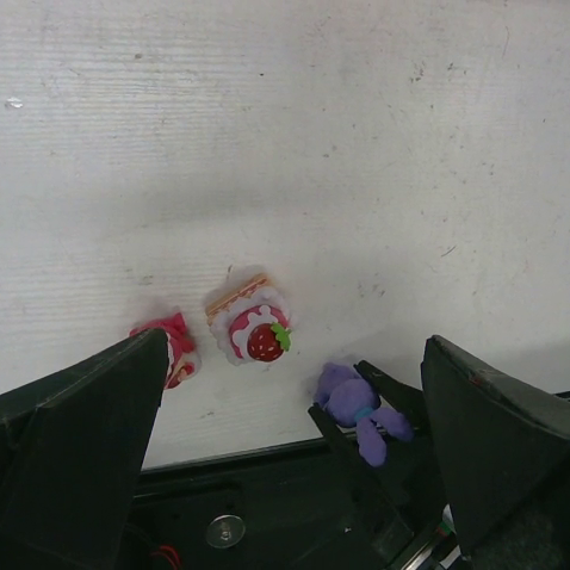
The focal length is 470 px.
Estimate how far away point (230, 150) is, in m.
0.29
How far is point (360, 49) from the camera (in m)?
0.30
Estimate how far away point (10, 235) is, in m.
0.27
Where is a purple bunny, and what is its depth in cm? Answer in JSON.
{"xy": [344, 396], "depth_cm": 31.2}
